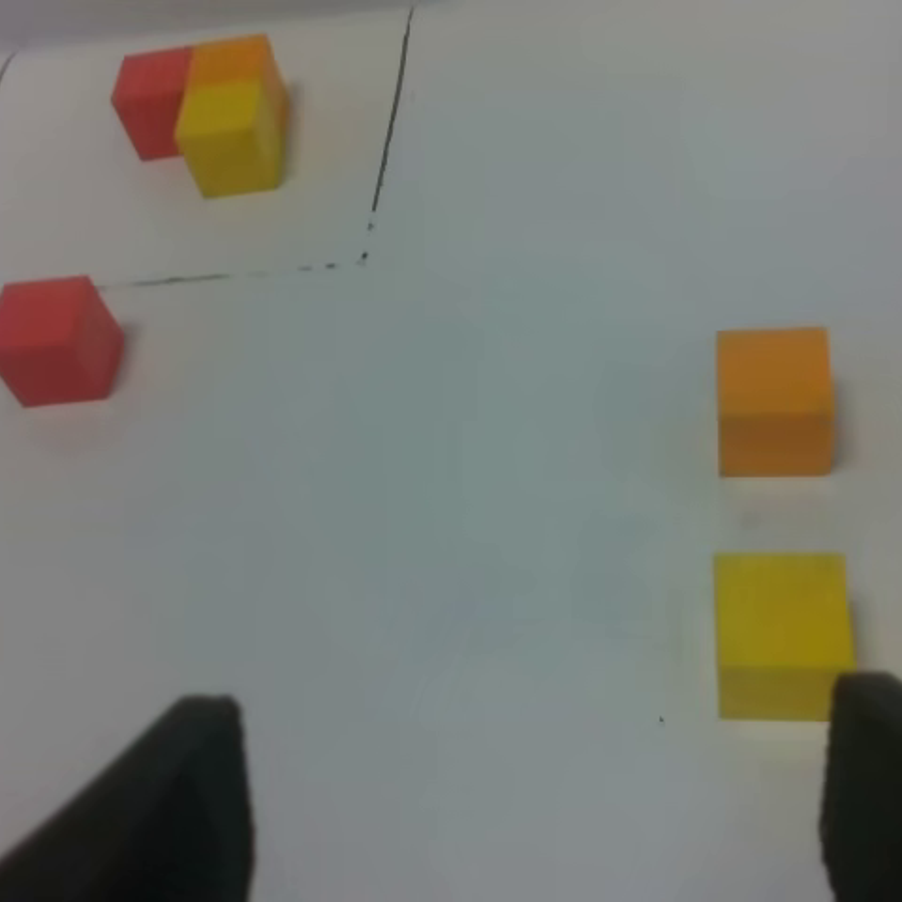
<question>To move the yellow cube at pixel (782, 634) off the picture by the shortest route, should it be slid left or right?</question>
<answer>Right.</answer>
<question>Looking at a transparency of this image from its reverse side, is the yellow cube at pixel (782, 634) to the left or right?</question>
<answer>Left.</answer>
